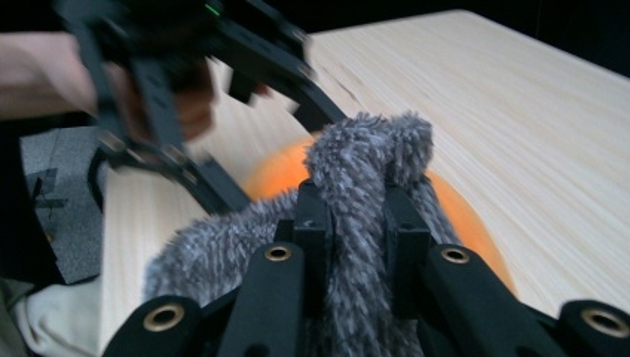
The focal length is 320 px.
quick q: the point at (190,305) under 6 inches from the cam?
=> yes
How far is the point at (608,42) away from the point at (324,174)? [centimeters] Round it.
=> ~159 centimeters
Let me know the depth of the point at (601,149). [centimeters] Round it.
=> ~31 centimeters
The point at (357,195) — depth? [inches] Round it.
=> ~3 inches
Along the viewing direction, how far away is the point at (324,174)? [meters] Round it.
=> ~0.09 meters
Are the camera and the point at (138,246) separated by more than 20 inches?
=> no
